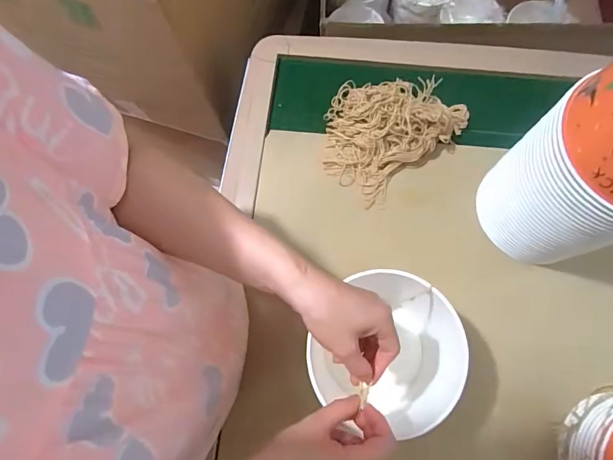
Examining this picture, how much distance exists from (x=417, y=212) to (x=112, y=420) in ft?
1.50

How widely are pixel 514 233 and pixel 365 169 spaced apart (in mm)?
225

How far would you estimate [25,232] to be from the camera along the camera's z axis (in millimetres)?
220

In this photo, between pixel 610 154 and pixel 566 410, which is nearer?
pixel 610 154

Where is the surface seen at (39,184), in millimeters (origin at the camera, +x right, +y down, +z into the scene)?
(-154, -27, 236)

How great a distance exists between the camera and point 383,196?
58.5cm

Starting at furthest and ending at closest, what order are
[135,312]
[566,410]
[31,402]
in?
[566,410], [135,312], [31,402]

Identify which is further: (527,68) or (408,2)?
(408,2)

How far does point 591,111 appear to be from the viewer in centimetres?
33.0

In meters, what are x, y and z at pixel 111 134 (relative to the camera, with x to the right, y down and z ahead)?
(-0.154, -0.076, 0.318)

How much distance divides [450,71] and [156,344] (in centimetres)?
60.2

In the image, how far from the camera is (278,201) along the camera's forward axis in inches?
23.69

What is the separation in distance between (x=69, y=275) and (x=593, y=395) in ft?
1.94

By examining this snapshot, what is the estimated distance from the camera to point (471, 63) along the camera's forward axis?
637 mm

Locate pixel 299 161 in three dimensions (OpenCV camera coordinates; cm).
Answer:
(-1.0, -10.8, 61.0)

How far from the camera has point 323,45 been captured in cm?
66.1

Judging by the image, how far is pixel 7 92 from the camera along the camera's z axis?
0.23 m

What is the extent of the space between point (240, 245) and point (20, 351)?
0.16 meters

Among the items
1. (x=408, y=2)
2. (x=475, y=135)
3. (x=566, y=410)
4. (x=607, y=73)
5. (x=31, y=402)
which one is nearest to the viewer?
(x=31, y=402)

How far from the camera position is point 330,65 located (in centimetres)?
65.4

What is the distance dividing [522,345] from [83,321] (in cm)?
51.1

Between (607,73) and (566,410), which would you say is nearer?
(607,73)

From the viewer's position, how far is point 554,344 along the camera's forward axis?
518mm
